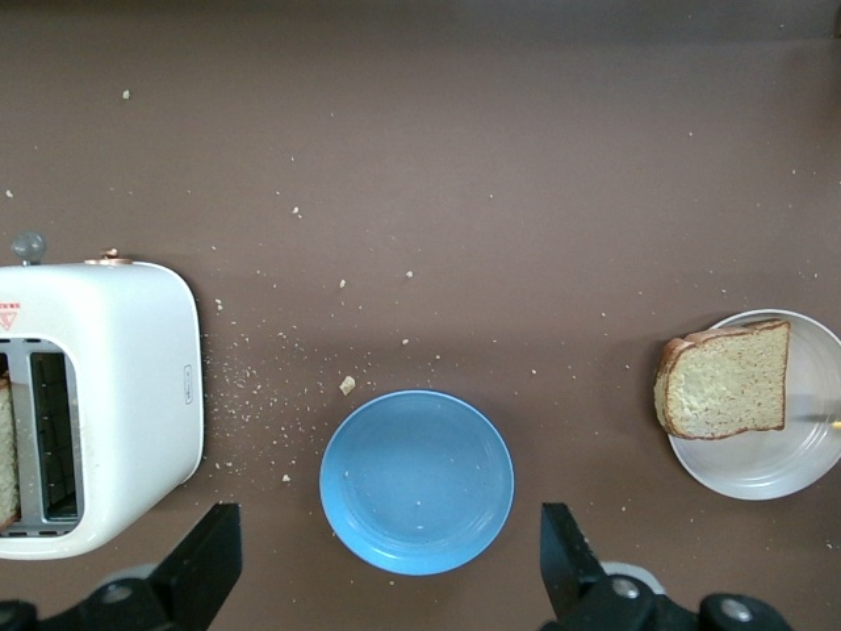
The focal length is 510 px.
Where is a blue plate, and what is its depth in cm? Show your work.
Position in the image: (415, 480)
Endpoints: (350, 549), (483, 416)
Size in the image = sqrt((483 - 350)^2 + (549 - 416)^2) = 188 px
Actual size: about 19.6 cm
Depth = focal length * actual size / size in the image = 510 * 19.6 / 188 = 53.2 cm
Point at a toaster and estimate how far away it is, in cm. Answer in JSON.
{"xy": [100, 360], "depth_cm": 36.3}
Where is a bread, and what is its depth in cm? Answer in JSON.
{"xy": [719, 384], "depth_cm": 49.2}
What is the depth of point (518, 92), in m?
0.497
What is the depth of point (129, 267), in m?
0.452
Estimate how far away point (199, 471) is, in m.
0.539
